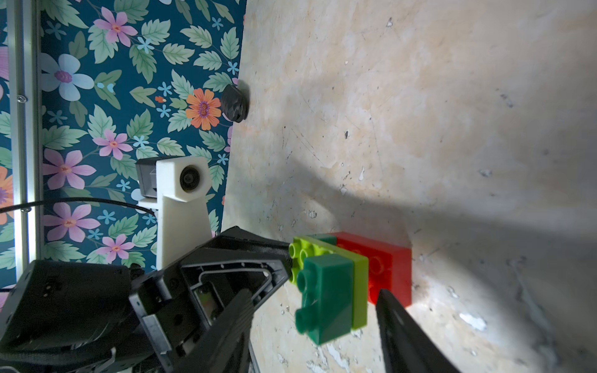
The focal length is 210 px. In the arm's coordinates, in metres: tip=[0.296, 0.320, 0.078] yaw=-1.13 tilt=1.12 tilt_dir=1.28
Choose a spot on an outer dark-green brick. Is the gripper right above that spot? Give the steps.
Outer dark-green brick: at (326, 297)
Where the gripper would land: (369, 287)
Offset right in the image ≈ 0.009 m (measured in the arm's xy plane; from this camera angle, the point appears left of the landing spot)
Offset up in the image ≈ 0.002 m
Image right, in the arm's axes = (cos(yaw), sin(yaw)) = (cos(-1.13), sin(-1.13)) = (0.427, -0.904)
Image up, in the arm's axes = (-sin(yaw), cos(yaw)) = (0.904, 0.427)
Move = offset right × image right + offset up × image up = 0.009 × (0.427, -0.904) + 0.002 × (0.904, 0.427) = (0.006, -0.007) m
New position = tip + move = (0.296, 0.320) + (0.006, -0.007) = (0.302, 0.313) m
Length of the move = √(0.006² + (-0.007)²) = 0.009 m
Lined up (within 0.02 m)? 0.009 < 0.02, so yes
